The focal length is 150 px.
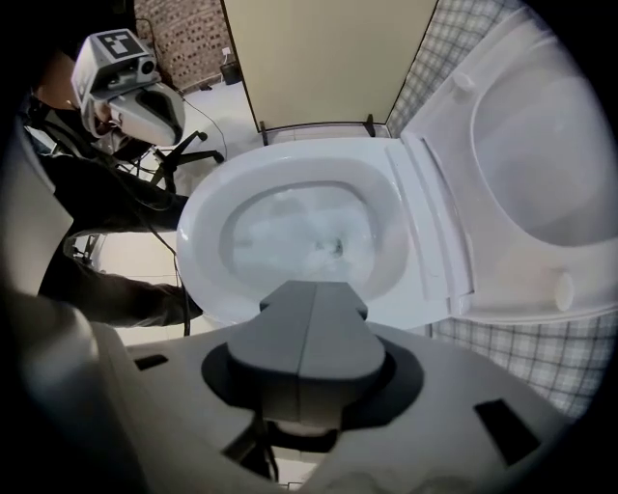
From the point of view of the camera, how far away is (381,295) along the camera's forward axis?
0.649 feet

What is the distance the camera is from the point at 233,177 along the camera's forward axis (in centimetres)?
23.6

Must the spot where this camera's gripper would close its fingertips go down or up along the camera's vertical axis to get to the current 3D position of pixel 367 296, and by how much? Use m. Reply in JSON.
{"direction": "down", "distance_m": 0.027}

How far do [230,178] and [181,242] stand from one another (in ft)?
0.481

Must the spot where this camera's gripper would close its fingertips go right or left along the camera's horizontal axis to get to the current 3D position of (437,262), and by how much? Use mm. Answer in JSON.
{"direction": "right", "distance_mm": 213}

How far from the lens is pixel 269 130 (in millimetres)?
780

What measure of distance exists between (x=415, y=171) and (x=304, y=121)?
2.852 ft

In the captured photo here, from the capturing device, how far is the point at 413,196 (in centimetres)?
21.9

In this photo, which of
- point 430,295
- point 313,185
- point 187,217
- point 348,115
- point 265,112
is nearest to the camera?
point 430,295

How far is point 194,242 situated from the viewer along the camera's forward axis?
22.0 cm

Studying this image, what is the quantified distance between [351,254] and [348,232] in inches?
2.58

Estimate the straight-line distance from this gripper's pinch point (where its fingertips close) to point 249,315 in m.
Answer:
0.130

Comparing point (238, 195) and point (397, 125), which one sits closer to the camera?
point (238, 195)

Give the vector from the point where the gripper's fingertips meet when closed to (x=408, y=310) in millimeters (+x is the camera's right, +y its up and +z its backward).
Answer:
(160, -49, -83)

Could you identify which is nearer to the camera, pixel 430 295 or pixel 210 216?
pixel 430 295

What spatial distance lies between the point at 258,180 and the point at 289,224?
17.1 centimetres

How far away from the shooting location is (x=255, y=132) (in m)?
0.787

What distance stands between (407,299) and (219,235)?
1.218ft

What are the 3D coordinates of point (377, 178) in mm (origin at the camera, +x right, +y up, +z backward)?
(133, 133, -261)

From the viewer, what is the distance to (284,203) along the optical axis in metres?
0.381

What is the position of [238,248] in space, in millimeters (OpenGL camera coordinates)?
(-184, -10, -349)

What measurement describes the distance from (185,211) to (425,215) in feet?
1.396

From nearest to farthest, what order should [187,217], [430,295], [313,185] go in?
1. [430,295]
2. [187,217]
3. [313,185]

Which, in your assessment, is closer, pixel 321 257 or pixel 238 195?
pixel 238 195

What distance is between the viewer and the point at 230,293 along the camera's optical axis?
0.712 ft

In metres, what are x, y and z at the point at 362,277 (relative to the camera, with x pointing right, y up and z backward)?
(0.127, -0.080, -0.337)

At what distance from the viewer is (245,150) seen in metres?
0.768
